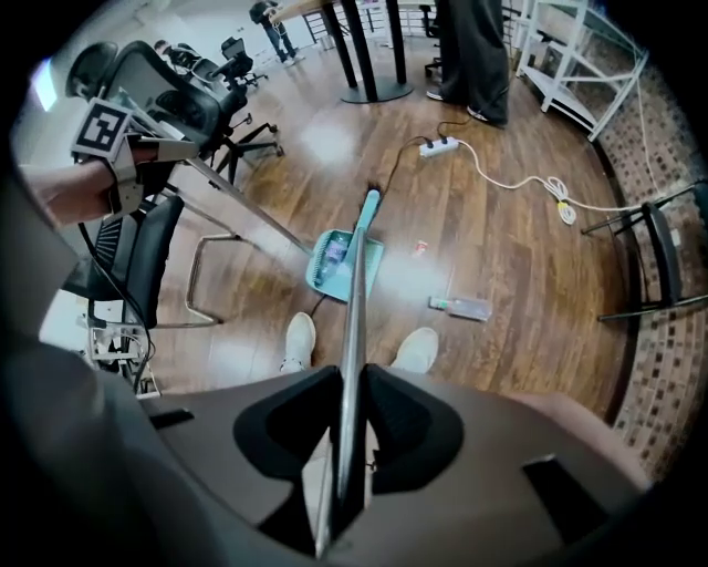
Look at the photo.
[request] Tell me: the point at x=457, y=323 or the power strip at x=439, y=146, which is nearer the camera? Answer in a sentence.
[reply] The point at x=457, y=323 is closer to the camera.
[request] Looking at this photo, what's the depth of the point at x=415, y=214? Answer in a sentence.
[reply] It's roughly 0.625 meters from the lens.
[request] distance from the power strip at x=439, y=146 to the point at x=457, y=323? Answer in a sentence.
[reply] I get 0.799 meters.
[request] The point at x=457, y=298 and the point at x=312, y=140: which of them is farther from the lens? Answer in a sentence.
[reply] I think the point at x=312, y=140.
